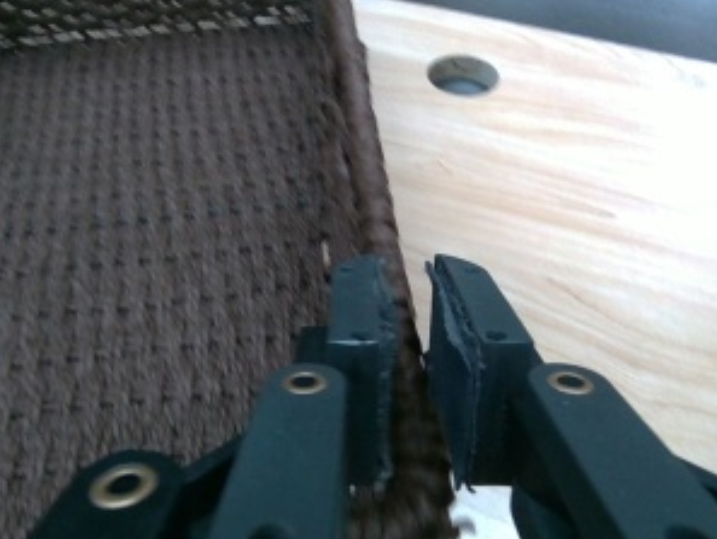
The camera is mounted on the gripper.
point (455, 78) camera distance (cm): 36
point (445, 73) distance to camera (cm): 37
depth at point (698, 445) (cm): 21
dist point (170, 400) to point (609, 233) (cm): 23
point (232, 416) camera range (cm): 21
